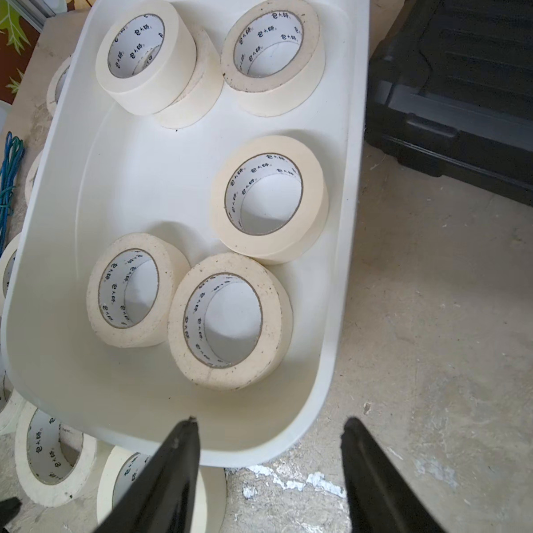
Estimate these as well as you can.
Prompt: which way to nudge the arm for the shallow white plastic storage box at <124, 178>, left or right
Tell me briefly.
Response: Left for the shallow white plastic storage box at <124, 178>.

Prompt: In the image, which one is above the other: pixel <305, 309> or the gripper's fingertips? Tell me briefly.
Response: Pixel <305, 309> appears above the gripper's fingertips in the image.

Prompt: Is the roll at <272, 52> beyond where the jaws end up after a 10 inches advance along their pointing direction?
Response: Yes

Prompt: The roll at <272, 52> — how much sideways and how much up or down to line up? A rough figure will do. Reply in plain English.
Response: Needs 0 inches right and 6 inches up to point at the roll at <272, 52>.

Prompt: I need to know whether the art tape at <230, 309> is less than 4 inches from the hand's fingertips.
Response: No

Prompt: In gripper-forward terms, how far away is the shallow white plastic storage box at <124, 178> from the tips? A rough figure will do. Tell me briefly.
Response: Approximately 13 inches.

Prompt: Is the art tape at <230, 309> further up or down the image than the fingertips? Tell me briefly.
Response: The art tape at <230, 309> is further up in the image.

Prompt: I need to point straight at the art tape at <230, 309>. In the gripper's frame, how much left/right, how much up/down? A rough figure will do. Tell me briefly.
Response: It's 2 inches left and 4 inches down.

